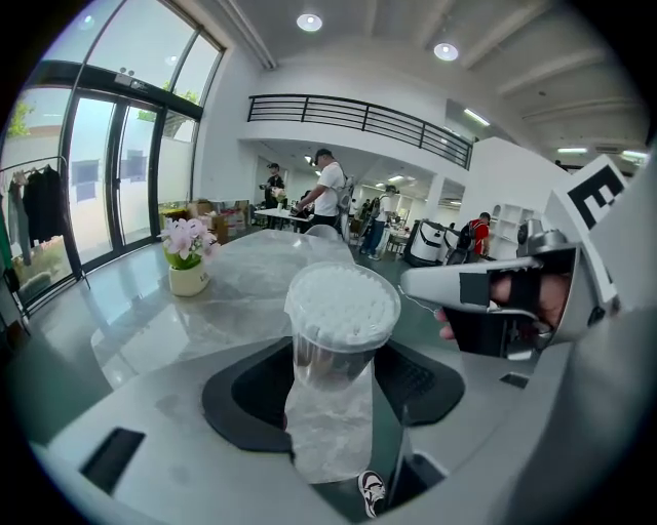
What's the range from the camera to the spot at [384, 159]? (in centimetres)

About 339.8 cm from the camera.

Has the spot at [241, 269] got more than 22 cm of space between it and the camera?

yes

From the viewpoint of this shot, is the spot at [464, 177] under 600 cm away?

yes

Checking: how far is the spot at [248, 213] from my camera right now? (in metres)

Roughly 3.765 m.

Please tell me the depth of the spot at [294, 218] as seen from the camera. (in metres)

1.708 m or so.

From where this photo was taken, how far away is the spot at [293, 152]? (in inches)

It's 166.7 in away.

